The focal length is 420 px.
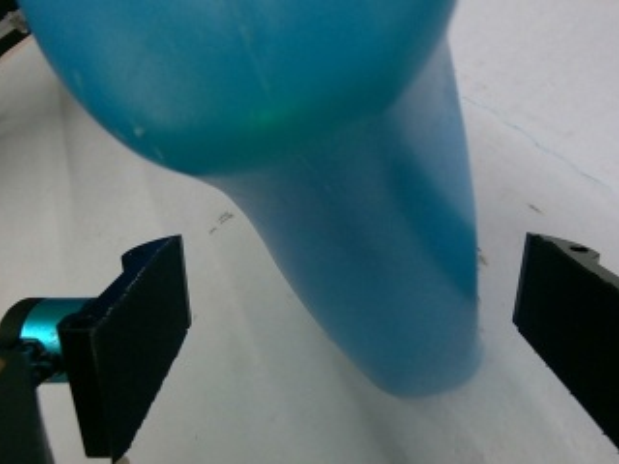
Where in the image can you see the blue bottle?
[362, 232]

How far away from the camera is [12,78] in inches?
17.05

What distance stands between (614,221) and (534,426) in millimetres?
83

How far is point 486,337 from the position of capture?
155 mm

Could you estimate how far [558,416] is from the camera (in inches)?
5.34

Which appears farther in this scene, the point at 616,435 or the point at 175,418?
the point at 175,418

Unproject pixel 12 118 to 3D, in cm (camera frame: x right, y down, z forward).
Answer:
(-27.4, -10.4, 38.3)

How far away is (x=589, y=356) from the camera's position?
0.077m

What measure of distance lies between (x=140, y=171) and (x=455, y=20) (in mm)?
217

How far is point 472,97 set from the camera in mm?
213

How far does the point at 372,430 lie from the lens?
153 mm

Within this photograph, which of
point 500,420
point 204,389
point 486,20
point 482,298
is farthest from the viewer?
point 486,20

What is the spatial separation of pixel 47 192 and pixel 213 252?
0.548 ft

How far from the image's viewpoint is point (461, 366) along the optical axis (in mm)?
142

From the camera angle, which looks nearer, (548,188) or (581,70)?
(548,188)

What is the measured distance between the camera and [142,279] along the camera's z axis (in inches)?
3.09

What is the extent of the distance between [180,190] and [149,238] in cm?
3.4

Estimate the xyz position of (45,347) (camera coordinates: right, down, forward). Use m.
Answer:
(-0.044, 0.019, 0.070)
